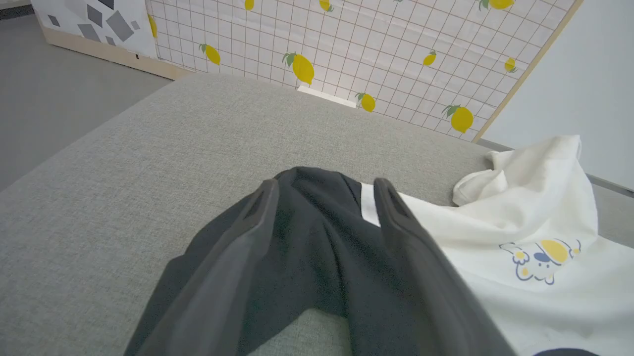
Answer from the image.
the spot at pixel [322, 56] observed depth: 82.2 cm.
the spot at pixel [424, 171]/the spot at pixel [545, 220] farther from lens: The spot at pixel [424, 171].
sensor-to-spot at pixel [431, 91] distance: 82.2 cm.
range the spot at pixel [86, 30] to the spot at pixel [295, 190]: 128.2 cm.
